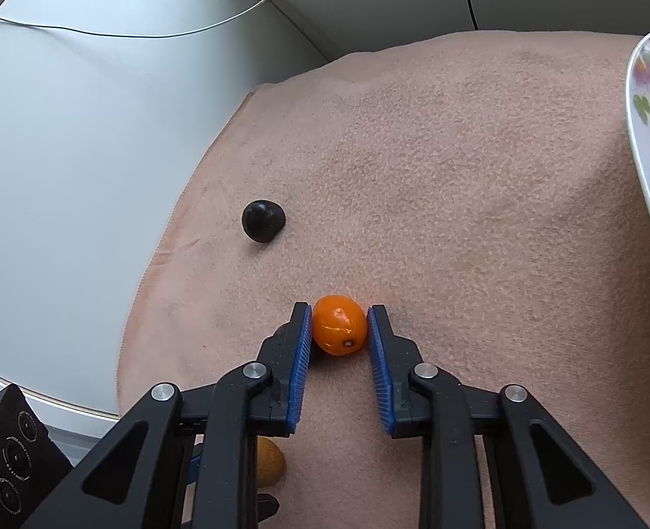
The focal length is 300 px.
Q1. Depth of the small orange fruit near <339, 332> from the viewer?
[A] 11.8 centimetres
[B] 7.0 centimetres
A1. A

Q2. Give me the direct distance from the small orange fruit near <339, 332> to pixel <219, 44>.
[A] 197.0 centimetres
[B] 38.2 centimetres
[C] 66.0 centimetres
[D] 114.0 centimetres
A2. B

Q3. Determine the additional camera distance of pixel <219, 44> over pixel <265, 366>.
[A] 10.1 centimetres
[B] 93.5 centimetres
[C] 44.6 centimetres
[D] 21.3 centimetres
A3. D

